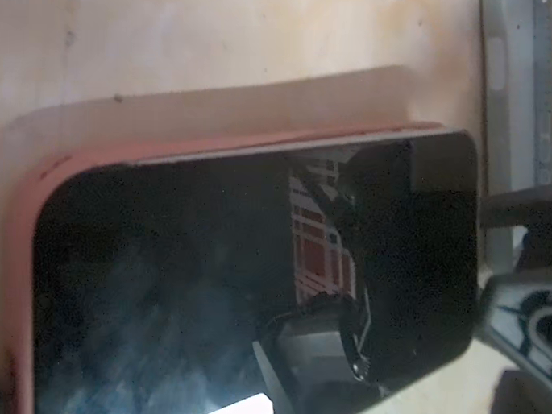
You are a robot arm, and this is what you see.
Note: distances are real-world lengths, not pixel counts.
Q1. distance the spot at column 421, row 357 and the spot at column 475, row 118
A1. 11.5 cm

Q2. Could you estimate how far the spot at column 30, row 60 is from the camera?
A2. 9.6 cm

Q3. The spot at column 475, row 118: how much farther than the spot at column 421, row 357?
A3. 6.9 cm

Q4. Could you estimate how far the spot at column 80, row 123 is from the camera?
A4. 10.6 cm

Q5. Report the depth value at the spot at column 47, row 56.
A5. 9.8 cm

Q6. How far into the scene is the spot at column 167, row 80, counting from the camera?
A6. 12.0 cm

